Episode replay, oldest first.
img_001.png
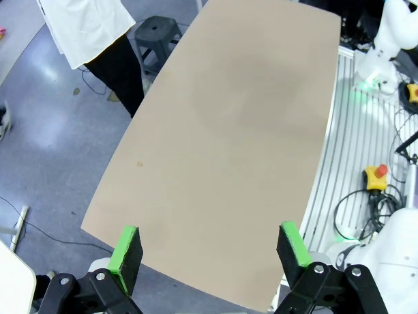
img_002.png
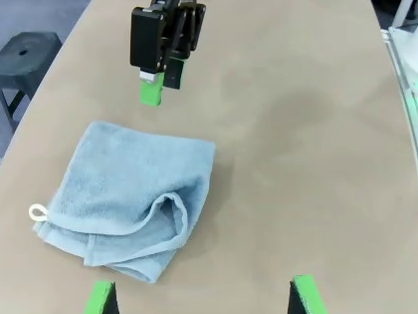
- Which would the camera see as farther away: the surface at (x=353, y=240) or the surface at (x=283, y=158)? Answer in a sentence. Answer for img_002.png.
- The more distant is the surface at (x=283, y=158).
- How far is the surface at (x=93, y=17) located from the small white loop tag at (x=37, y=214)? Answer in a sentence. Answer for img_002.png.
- I'd say 0.42 meters.
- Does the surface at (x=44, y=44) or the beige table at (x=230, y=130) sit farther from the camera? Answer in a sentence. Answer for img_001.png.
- The surface at (x=44, y=44) is further away.
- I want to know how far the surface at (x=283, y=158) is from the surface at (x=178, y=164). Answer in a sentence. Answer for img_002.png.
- That's roughly 0.14 meters.
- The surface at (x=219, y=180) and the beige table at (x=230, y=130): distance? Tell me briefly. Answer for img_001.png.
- 0.16 meters or so.
